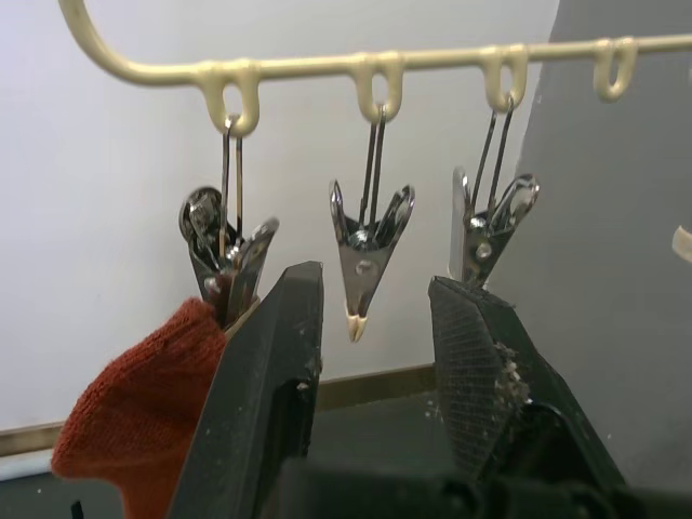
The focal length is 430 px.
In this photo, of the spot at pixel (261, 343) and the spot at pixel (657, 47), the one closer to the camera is the spot at pixel (261, 343).
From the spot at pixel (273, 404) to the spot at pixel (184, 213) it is 10.7 centimeters.
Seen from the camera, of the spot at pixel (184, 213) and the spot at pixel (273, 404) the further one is the spot at pixel (184, 213).
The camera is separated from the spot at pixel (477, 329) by 7.8 centimeters.
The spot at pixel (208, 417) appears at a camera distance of 6.2 centimeters.
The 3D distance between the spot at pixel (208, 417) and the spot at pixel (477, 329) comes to 4.8 centimeters.
